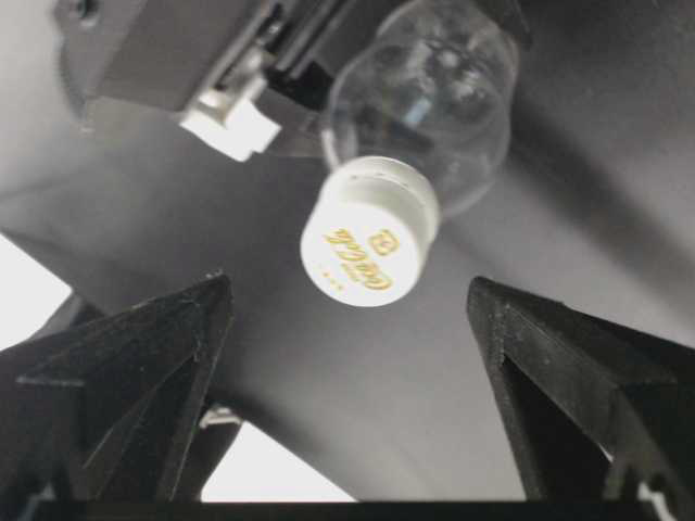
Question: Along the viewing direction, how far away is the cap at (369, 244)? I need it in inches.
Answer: Approximately 6.8 inches.

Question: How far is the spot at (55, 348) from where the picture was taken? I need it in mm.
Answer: Approximately 103 millimetres.

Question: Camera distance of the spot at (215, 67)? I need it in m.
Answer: Approximately 0.206 metres.

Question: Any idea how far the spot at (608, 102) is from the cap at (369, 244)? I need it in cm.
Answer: Approximately 21.0 centimetres.

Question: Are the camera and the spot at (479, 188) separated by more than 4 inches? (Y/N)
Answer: Y.

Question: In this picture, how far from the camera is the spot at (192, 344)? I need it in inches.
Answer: Approximately 5.1 inches.

